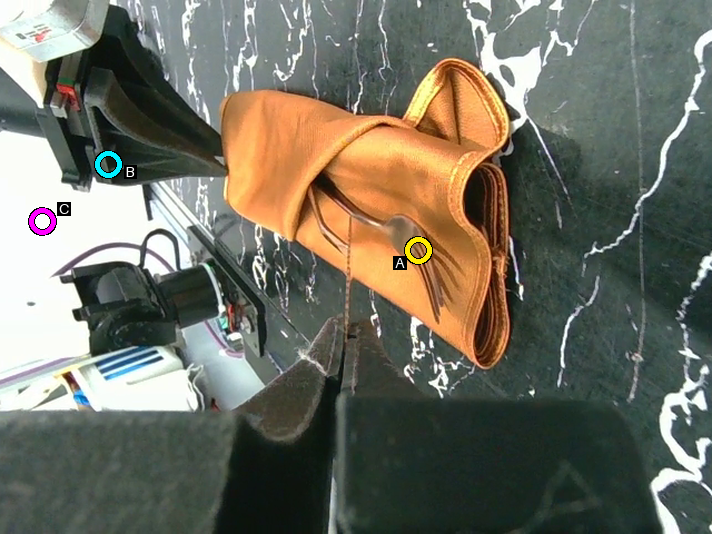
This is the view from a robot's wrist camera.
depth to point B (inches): 12
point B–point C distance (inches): 18
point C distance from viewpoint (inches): 27
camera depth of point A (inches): 9
